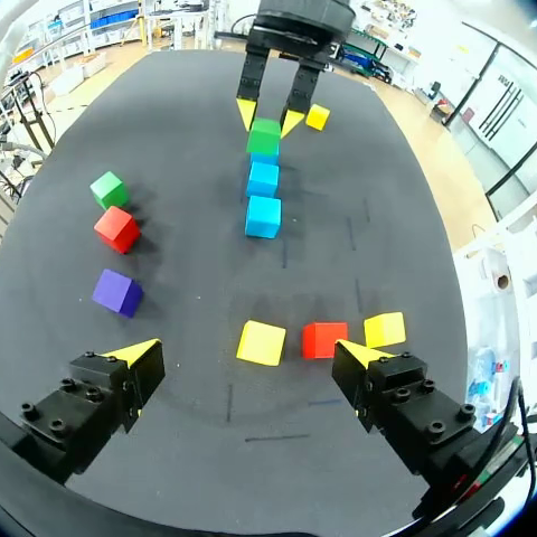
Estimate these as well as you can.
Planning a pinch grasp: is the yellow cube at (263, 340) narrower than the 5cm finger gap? yes
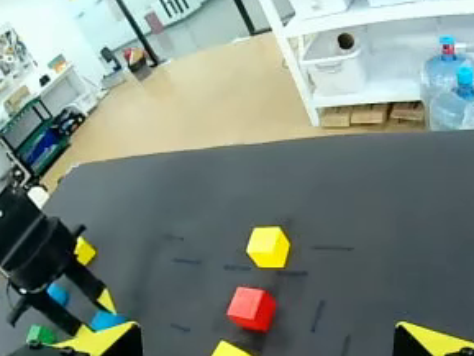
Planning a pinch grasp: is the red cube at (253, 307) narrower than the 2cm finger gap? no
